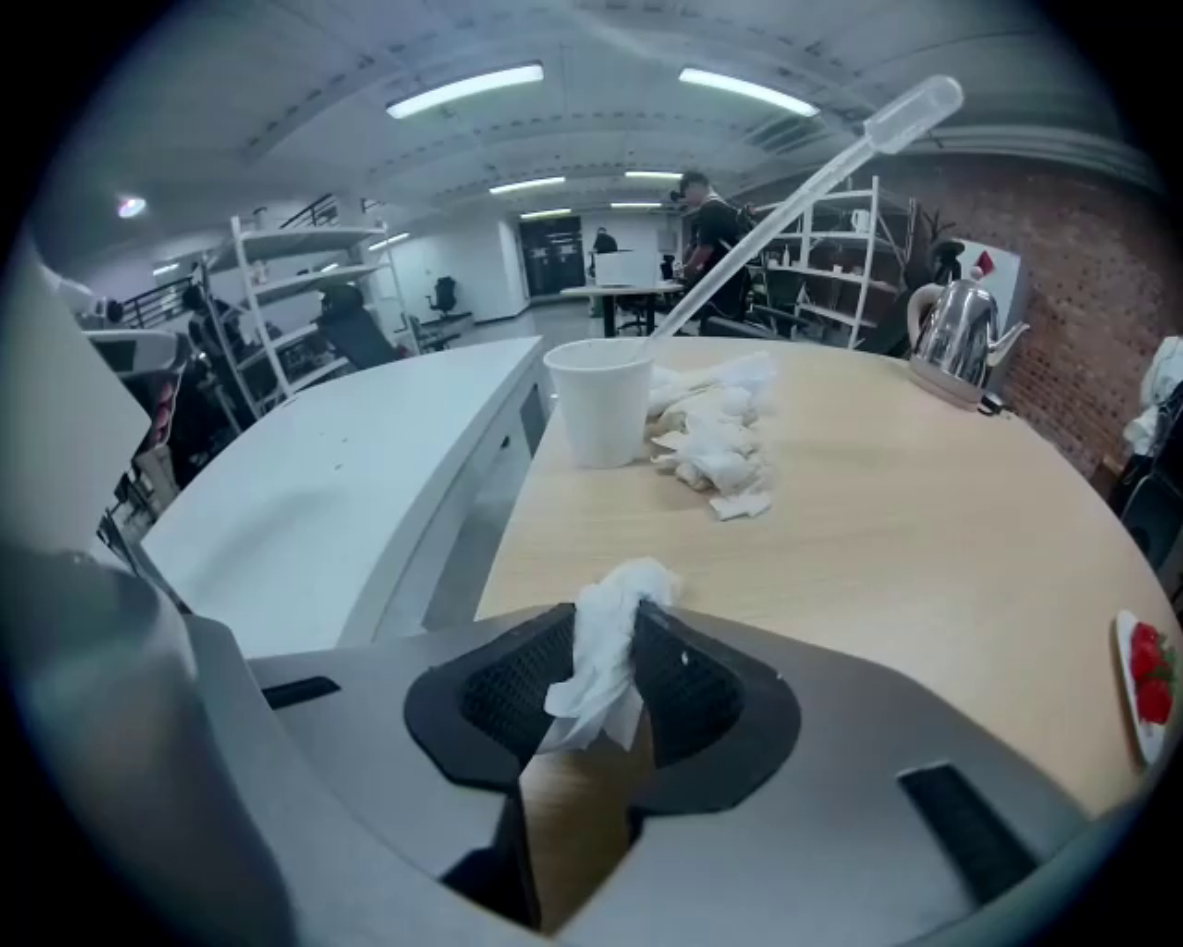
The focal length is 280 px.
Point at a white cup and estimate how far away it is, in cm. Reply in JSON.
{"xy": [601, 383], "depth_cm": 14.6}
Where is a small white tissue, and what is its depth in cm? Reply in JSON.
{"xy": [601, 663], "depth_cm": 9.5}
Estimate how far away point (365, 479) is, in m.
0.191
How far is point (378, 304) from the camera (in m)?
2.529
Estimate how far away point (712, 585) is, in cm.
11.6
